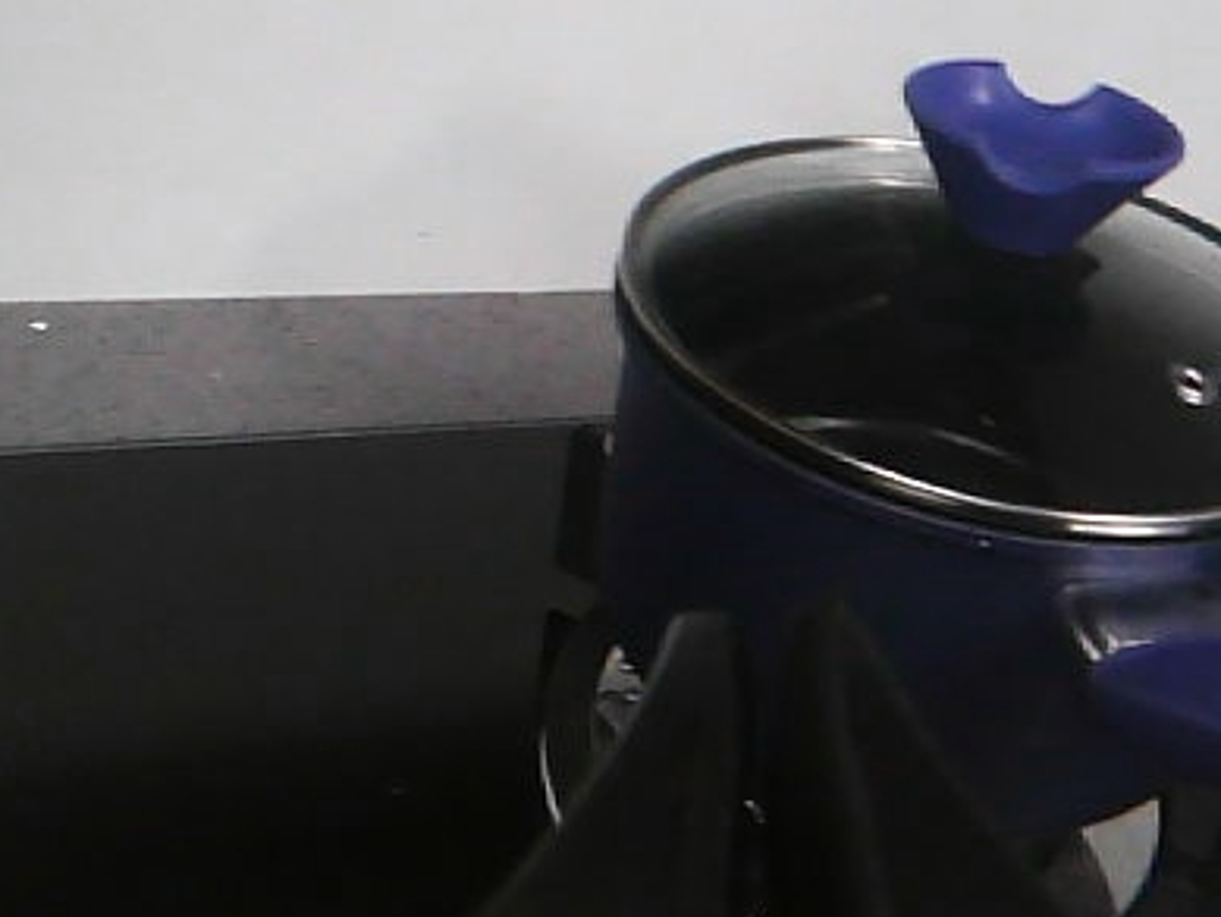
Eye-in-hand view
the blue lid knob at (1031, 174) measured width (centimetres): 4.5
